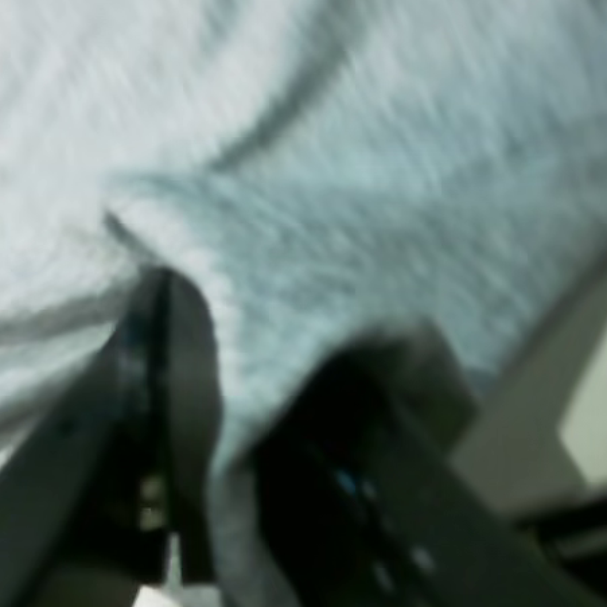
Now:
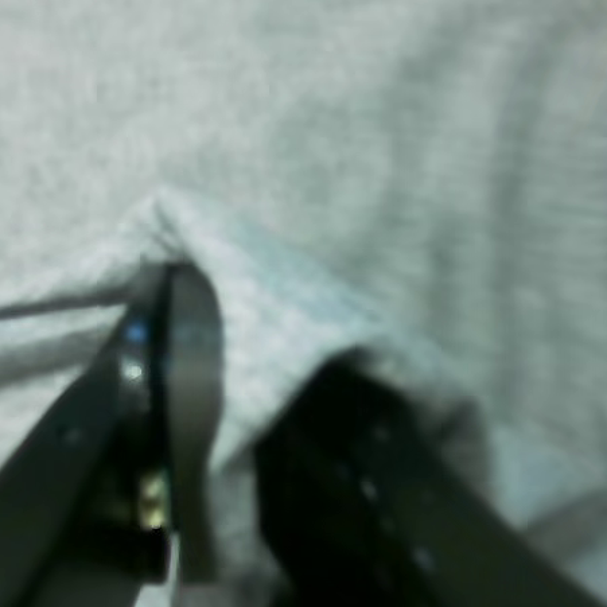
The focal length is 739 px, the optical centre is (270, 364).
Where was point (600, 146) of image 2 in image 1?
out of view
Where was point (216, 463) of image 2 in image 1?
moved
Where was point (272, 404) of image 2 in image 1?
moved
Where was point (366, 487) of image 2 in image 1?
on the gripper
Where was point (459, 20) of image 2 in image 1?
out of view
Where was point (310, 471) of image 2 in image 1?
on the gripper
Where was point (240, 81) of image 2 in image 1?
out of view
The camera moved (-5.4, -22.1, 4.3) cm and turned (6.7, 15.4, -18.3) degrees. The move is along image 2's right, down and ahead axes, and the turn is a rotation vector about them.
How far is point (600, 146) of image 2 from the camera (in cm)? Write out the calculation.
In image 1: out of view, so can't triangulate
Estimated depth ≈ 18.1 cm
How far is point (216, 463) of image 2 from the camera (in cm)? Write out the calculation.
In image 1: it moved, so can't triangulate
Estimated depth ≈ 9.7 cm
